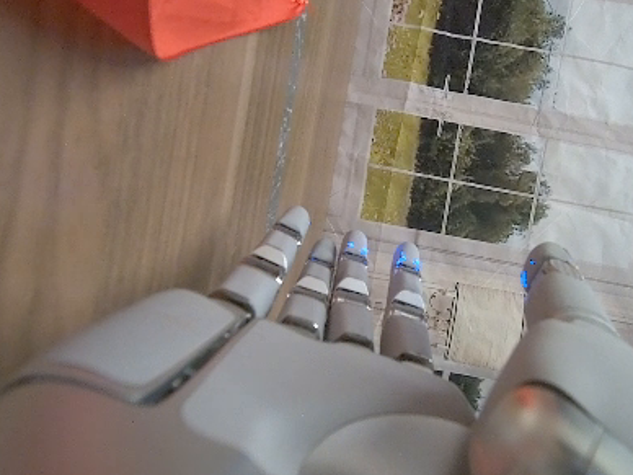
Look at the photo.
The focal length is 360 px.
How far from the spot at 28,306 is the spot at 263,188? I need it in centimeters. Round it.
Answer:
17 centimeters.
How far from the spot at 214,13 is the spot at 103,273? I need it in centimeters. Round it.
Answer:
11 centimeters.
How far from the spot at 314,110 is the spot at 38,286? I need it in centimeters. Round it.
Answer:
30 centimeters.
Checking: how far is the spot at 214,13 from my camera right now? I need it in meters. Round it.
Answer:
0.17 meters.
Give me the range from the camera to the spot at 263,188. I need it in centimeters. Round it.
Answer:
27 centimeters.
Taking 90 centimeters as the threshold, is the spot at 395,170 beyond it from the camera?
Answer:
No.
